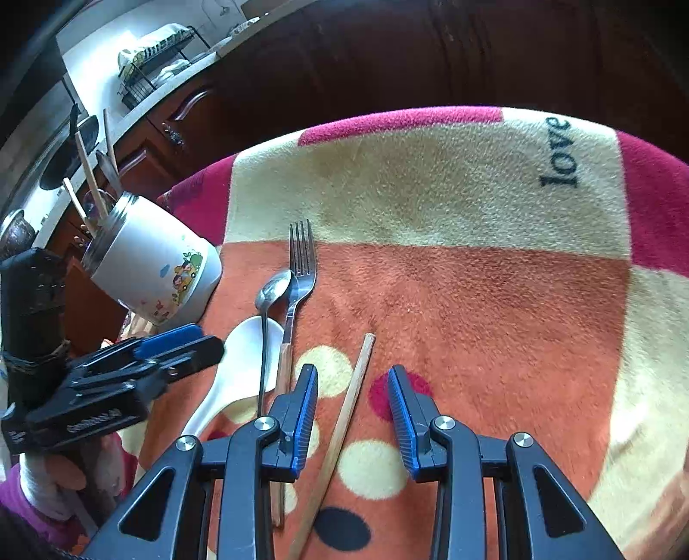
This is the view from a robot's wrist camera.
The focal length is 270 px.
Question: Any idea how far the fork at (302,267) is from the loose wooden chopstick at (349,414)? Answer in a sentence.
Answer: Measured in 3D, the distance from the fork at (302,267) to the loose wooden chopstick at (349,414) is 10.9 centimeters.

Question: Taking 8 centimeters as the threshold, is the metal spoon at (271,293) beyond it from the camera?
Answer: Yes.

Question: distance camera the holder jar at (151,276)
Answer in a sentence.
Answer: The z-distance from the camera to the holder jar at (151,276) is 17.8 centimeters.

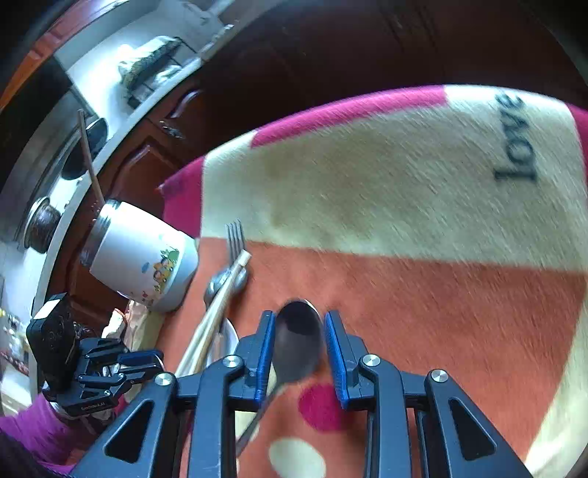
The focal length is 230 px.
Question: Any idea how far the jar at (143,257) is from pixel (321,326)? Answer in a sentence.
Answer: Measured in 3D, the distance from the jar at (143,257) to pixel (321,326) is 18.5 centimeters.

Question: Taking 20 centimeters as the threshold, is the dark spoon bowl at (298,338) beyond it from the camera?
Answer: No.

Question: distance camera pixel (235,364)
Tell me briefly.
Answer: The z-distance from the camera to pixel (235,364) is 7.6 centimeters.

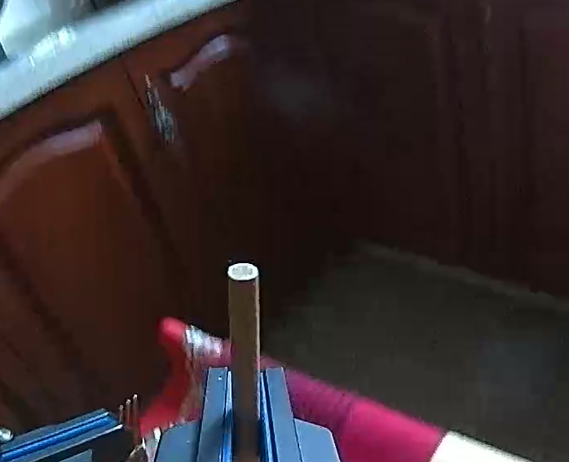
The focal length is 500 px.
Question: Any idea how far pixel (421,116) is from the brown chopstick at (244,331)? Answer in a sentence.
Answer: Measured in 3D, the distance from pixel (421,116) to the brown chopstick at (244,331) is 90.8 centimeters.

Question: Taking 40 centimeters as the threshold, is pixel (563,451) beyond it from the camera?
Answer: Yes.

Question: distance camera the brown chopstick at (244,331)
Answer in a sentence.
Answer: The z-distance from the camera to the brown chopstick at (244,331) is 10.3 centimeters.

